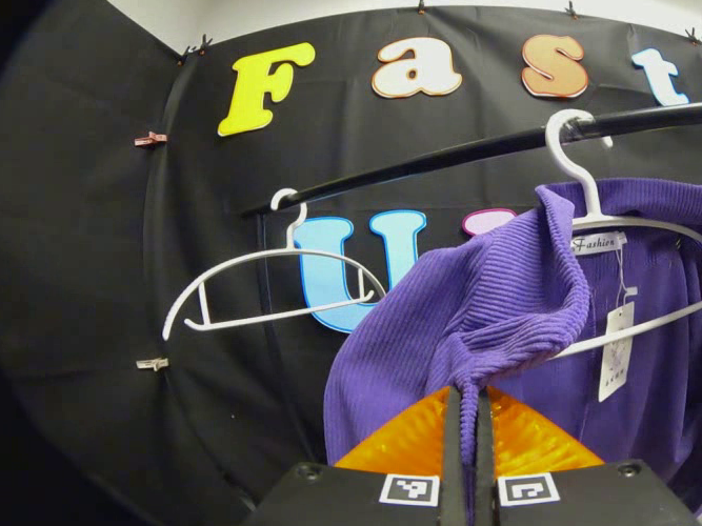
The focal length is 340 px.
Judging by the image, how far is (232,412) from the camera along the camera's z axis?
869 mm

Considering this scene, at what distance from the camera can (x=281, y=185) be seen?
82.4cm

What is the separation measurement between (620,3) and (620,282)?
1.397 metres

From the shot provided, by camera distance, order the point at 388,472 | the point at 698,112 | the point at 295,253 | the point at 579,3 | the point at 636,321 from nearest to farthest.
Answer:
the point at 388,472 < the point at 698,112 < the point at 636,321 < the point at 295,253 < the point at 579,3

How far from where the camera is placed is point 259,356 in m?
0.836

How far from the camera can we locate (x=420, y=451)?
88 mm

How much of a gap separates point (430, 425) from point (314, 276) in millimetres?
693

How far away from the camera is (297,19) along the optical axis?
0.855 metres

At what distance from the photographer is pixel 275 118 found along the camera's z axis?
0.827 meters

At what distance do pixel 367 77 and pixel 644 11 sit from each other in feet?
3.782

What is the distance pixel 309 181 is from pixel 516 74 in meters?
0.625

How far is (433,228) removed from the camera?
719mm

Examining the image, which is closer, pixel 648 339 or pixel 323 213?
pixel 648 339

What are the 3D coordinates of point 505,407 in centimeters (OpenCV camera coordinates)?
(5.4, 6.6, 10.9)

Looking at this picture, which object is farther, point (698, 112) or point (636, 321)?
point (636, 321)

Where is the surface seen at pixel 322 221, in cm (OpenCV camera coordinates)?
(-6.7, -10.5, 76.6)

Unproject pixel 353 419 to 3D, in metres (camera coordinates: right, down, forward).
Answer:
(-0.005, 0.089, 0.156)

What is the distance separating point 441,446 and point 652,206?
213 millimetres

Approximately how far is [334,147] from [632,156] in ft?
2.476

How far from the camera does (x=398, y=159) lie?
2.475ft

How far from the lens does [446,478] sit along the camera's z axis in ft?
0.234

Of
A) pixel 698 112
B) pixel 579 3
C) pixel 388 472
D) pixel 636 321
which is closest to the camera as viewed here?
pixel 388 472

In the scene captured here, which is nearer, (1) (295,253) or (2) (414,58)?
(1) (295,253)
